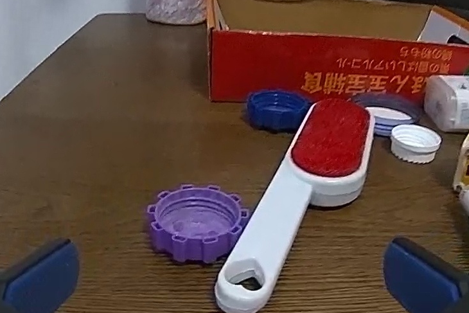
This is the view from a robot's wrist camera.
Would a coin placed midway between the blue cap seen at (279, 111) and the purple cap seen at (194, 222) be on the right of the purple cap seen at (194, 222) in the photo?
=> yes
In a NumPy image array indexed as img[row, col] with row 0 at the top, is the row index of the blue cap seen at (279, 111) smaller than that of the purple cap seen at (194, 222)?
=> yes
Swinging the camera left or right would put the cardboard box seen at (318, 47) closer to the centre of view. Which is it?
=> right
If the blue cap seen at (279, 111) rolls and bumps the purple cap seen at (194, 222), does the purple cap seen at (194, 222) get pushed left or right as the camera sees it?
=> left
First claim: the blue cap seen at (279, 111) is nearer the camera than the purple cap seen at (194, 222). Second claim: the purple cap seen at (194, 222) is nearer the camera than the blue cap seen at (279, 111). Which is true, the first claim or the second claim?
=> the second claim
